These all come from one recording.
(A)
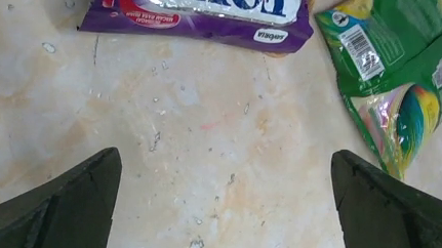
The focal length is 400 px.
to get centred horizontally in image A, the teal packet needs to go left.
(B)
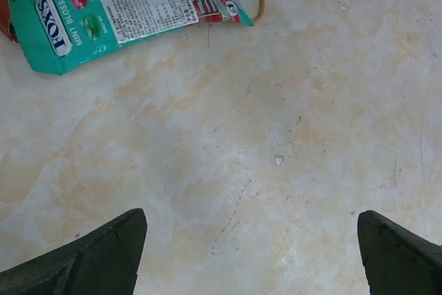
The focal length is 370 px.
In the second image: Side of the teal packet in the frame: left.
